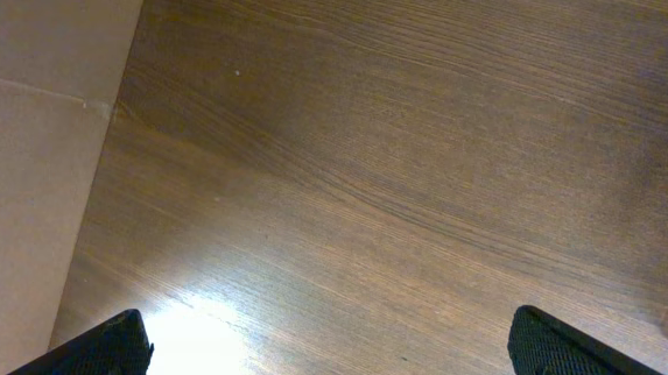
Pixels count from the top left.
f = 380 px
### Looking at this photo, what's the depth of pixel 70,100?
0.470 metres from the camera.

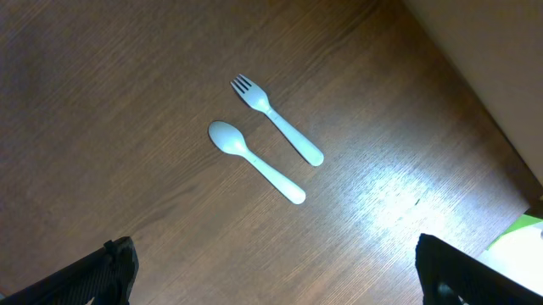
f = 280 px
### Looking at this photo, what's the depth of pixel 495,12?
0.282 metres from the camera.

